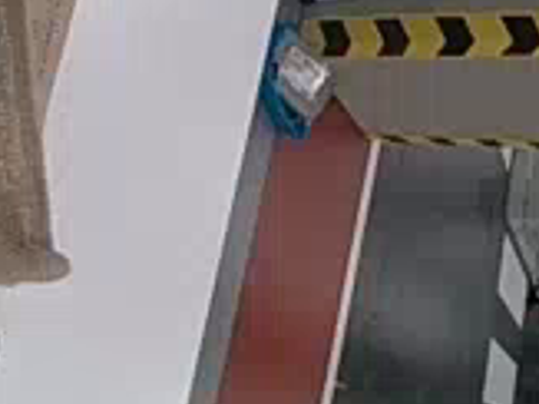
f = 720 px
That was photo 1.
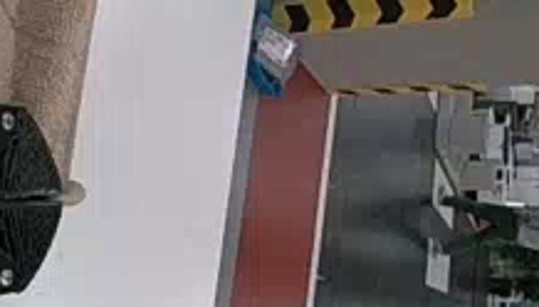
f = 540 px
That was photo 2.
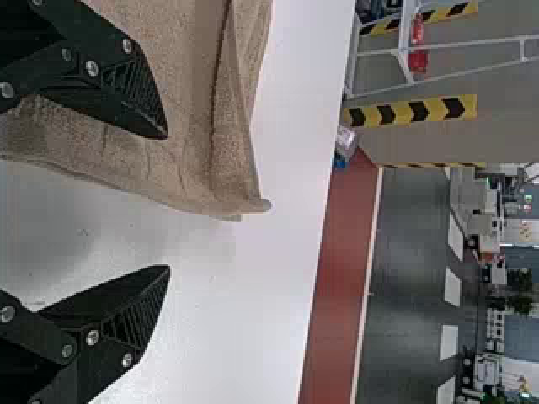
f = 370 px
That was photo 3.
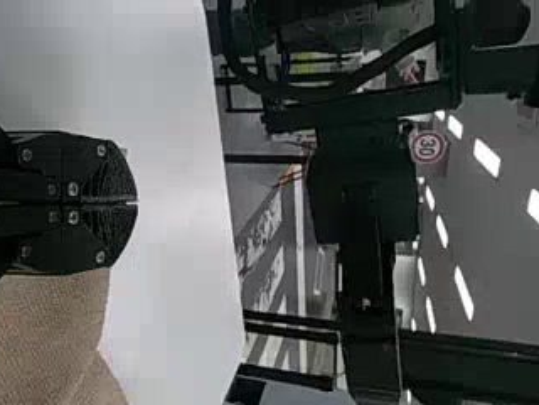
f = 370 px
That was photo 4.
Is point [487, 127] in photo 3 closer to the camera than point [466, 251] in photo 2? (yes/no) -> yes
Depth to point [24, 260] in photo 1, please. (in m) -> 0.22 metres
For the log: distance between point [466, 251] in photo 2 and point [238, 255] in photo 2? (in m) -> 8.24 metres
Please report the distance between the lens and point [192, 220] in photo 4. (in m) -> 0.48 metres
